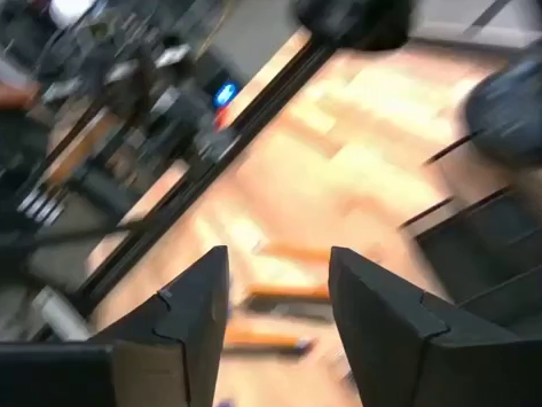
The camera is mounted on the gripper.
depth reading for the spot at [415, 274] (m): 0.39
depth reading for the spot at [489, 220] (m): 0.37
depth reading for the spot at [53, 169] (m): 1.54
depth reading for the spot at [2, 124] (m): 1.63
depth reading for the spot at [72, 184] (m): 1.59
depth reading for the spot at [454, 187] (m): 0.42
